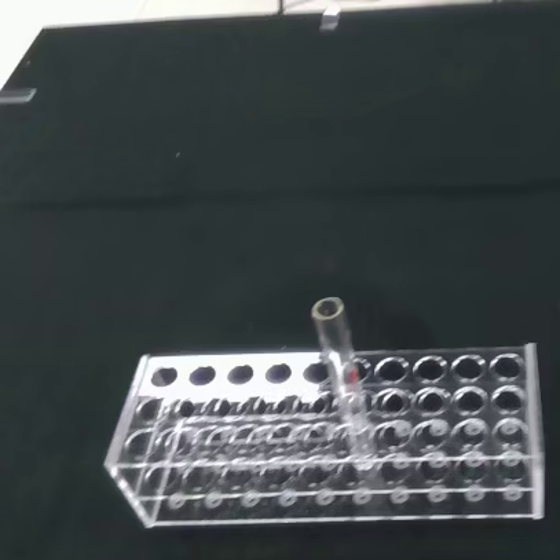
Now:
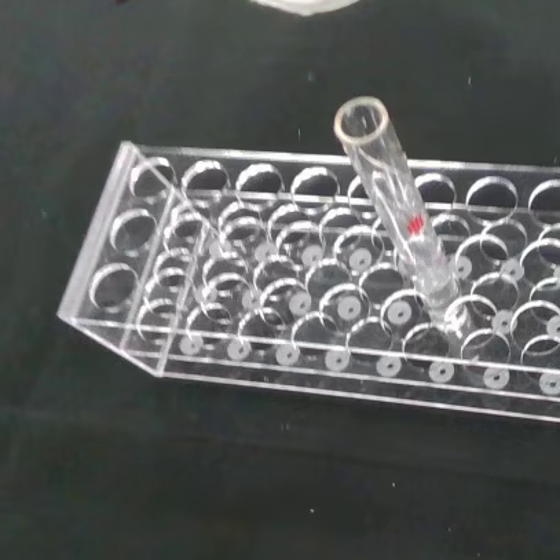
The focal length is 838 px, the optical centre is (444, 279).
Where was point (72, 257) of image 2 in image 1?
[76, 451]
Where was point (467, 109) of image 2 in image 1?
[364, 334]
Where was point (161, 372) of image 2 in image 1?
[153, 522]
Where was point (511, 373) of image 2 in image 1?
[409, 494]
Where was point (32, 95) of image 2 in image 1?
[37, 345]
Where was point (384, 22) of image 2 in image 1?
[303, 285]
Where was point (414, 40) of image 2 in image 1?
[325, 295]
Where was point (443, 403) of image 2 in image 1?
[364, 516]
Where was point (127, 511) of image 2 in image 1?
out of view
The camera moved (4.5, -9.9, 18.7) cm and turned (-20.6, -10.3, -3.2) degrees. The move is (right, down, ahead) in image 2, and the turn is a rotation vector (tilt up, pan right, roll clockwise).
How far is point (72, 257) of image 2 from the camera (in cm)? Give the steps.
In image 1: (76, 451)
Lens distortion: small
Corrected for the turn = (76, 451) rotated by (20.6, 10.3, 3.2) degrees = (246, 129)
Shift in x = 246 − 72 = 174 px
Pixels from centre = 246 − 444 = -198 px
Depth = (focal length × move right − pixels from centre × move ahead) ÷ shift = (838 × 4.5 − (-198) × 18.7) ÷ 174 = (3771 − (-3702.6)) ÷ 174 = 7473.6 ÷ 174 = 43.0 cm
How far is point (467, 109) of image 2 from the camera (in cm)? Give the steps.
In image 1: (364, 334)
Lens distortion: small
Corrected for the turn = (364, 334) rotated by (20.6, 10.3, 3.2) degrees = (522, 24)
Shift in y = 24 − 109 = -85 px
Pixels from centre = 24 − 279 = -255 px
Depth = (focal length × move down − pixels from centre × move ahead) ÷ shift = (838 × (-9.9) − (-255) × 18.7) ÷ (-85) = (-8296.2 − (-4768.5)) ÷ (-85) = -3527.7 ÷ (-85) = 41.5 cm
